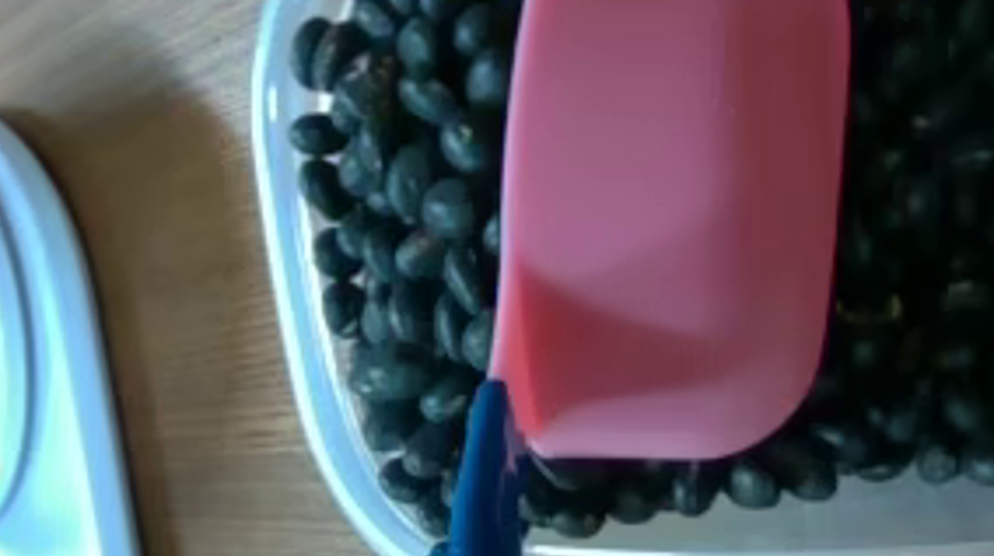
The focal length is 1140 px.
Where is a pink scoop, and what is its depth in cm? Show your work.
Position in the image: (684, 43)
Edge pixels: (504, 164), (839, 195)
Apparent span = √((839 - 504)² + (195 - 164)²) = 336 px
Real span ≈ 4.0 cm
Depth = focal length × real span / apparent span = 1140 × 4.0 / 336 = 13.6 cm
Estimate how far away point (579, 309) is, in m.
0.129
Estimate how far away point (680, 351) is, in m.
0.131
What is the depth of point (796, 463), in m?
0.163
